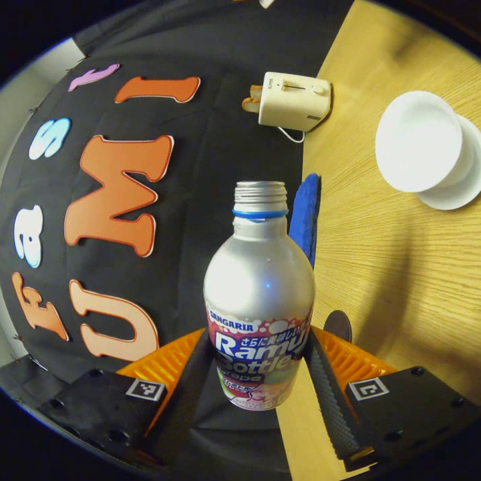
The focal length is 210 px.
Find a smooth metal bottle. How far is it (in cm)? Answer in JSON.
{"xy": [260, 284], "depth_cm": 9.1}
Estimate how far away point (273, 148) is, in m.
0.533
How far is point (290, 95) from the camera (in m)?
0.325
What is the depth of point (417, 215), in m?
0.152
